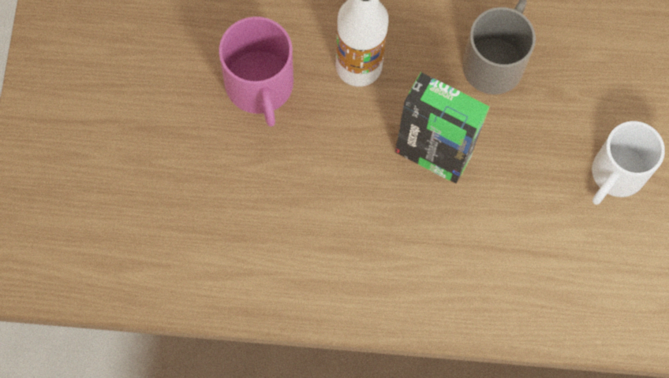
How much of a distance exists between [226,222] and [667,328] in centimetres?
55.4

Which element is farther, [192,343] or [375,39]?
[192,343]

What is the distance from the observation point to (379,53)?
5.072 ft

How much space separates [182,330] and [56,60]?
394 millimetres

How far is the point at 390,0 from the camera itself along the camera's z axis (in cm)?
165.9

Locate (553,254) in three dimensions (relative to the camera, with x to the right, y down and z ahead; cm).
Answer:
(27.0, 8.1, 155.7)

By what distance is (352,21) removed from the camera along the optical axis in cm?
147.0

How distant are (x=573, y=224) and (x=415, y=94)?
11.50 inches

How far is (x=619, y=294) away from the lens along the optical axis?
1.543 metres

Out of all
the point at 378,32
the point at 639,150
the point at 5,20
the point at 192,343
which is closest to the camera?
the point at 378,32

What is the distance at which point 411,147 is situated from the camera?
5.078ft

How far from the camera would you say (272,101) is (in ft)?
5.183

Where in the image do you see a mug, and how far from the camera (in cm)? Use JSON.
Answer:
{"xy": [631, 156], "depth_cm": 159.4}

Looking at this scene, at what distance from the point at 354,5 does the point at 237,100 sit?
0.746 ft

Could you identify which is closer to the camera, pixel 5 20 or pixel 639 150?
pixel 639 150

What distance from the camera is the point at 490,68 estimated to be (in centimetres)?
154.9

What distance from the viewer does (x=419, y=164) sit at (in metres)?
1.586

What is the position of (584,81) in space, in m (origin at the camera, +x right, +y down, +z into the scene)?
(0.323, -0.139, 1.628)
